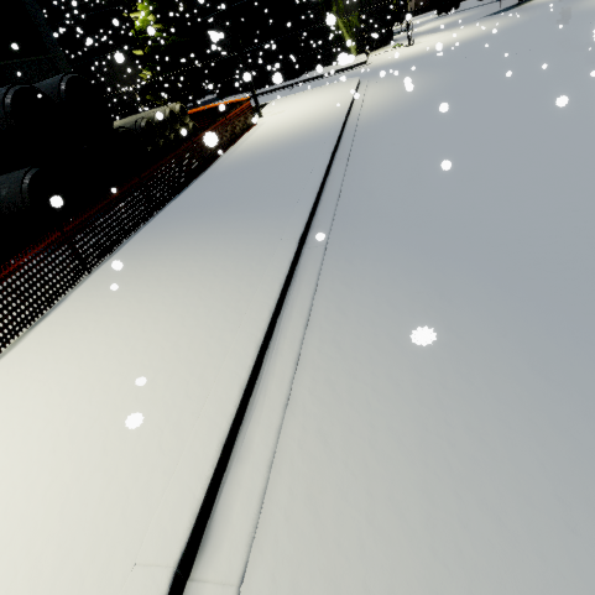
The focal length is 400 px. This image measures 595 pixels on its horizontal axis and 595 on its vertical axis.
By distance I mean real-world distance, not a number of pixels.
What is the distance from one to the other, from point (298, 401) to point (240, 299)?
6.53 ft

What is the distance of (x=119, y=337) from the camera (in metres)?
5.50

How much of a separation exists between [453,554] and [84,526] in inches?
110

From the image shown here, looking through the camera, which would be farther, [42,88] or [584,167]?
[42,88]

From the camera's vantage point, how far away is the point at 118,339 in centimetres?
546

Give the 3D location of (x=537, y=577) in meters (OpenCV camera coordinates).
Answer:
(1.44, 1.68, 2.27)

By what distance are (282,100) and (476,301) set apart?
2186 cm

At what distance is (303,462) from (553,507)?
6.02 ft

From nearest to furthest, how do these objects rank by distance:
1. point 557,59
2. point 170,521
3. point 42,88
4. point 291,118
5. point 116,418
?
1. point 170,521
2. point 116,418
3. point 42,88
4. point 557,59
5. point 291,118

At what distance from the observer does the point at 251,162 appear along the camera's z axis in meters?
12.3

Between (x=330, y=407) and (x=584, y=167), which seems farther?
(x=584, y=167)

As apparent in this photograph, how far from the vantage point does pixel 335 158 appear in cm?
1084

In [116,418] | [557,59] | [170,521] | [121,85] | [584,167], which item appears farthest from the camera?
[121,85]

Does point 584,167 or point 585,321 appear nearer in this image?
point 585,321

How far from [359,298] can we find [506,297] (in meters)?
1.71

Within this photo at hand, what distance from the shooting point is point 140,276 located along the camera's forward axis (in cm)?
717

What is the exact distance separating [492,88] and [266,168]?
7.95 metres

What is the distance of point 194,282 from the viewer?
6.32 m

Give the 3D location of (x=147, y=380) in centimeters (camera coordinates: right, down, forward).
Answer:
(-172, 96, 451)

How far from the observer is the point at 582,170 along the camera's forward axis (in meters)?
6.57

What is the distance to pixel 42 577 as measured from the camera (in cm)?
282

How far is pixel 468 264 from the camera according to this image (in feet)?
17.0

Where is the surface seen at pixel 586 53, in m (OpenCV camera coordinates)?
(9.52, -7.98, 13.46)
